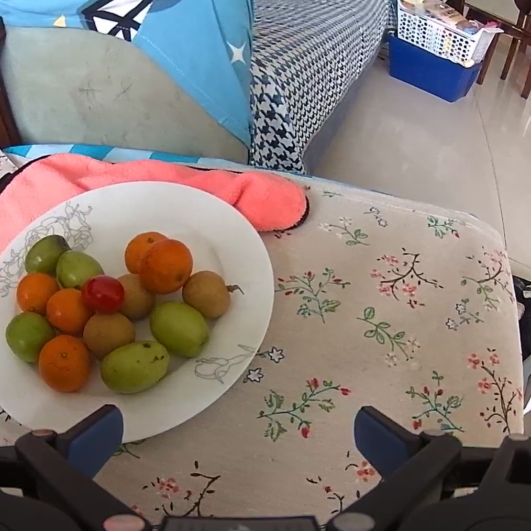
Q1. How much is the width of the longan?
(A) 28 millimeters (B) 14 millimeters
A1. (A) 28 millimeters

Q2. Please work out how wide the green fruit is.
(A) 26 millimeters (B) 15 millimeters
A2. (A) 26 millimeters

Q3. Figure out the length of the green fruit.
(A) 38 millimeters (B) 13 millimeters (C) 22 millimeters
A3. (A) 38 millimeters

